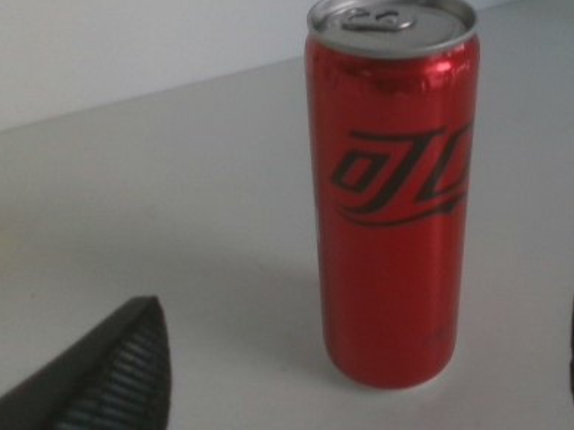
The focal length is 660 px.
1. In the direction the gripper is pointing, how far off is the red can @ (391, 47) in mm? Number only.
81
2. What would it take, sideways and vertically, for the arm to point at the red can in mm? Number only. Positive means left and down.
[-6, -37]
